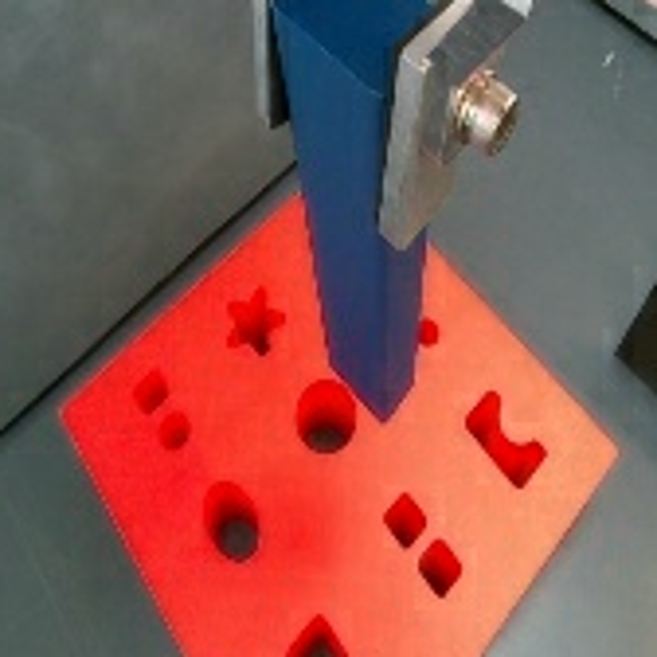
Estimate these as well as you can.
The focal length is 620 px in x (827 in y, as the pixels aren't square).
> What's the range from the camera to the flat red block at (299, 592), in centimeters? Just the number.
31.9
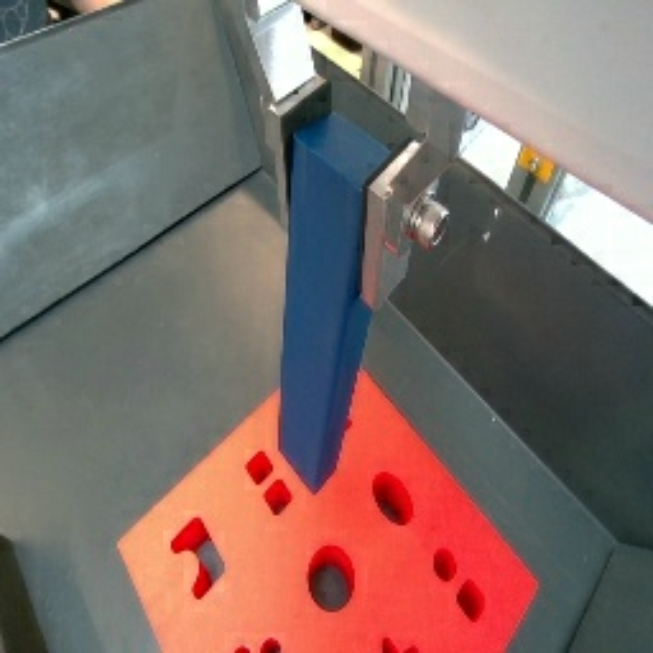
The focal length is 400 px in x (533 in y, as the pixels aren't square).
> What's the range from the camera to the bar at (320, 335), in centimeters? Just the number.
15.7
